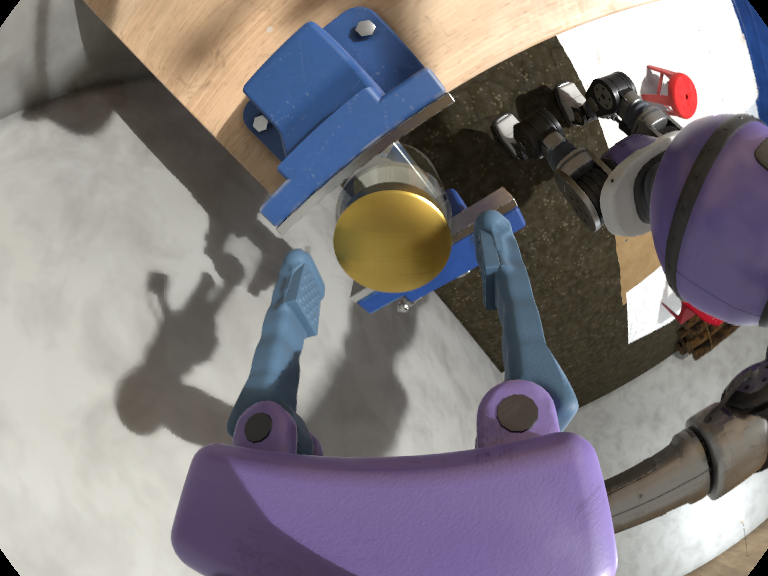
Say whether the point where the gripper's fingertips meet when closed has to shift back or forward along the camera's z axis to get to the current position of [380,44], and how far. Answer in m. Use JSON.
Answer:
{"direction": "forward", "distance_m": 0.047}

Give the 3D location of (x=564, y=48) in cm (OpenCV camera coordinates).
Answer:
(74.0, -98.1, 67.0)

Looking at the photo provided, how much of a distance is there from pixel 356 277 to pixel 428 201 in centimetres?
5.7

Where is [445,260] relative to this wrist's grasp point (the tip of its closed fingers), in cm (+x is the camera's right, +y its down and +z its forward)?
(2.8, 0.2, 0.9)

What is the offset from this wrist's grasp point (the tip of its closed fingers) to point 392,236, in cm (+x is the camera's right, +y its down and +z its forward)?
(0.0, -0.9, 0.1)

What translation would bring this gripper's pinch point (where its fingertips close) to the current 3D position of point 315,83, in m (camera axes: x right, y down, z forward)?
(-0.054, -0.132, 0.026)

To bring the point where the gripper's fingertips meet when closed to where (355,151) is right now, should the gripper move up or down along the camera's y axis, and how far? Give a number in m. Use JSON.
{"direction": "up", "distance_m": 0.063}

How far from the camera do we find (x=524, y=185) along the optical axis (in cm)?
109.7

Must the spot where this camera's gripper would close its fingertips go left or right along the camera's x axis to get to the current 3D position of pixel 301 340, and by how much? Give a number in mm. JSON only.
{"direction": "left", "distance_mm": 39}

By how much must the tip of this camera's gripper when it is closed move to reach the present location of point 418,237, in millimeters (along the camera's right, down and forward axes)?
(12, -9, 1)

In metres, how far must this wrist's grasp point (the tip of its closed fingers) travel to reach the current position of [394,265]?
0.013

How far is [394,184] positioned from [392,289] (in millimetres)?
58

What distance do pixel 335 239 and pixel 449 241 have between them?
5.7cm

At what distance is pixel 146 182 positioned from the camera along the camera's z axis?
0.379 meters

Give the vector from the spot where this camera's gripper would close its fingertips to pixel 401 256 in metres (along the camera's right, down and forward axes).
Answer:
(0.004, 0.000, 0.009)

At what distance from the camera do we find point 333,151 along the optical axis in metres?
0.149

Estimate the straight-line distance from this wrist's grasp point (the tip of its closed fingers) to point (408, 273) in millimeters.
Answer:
19

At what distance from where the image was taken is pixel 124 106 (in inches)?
13.75

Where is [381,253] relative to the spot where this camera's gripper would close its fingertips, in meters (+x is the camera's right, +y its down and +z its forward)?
(-0.006, -0.002, 0.008)

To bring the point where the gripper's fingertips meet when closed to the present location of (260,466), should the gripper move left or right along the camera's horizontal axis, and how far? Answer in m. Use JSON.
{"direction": "left", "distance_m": 0.029}
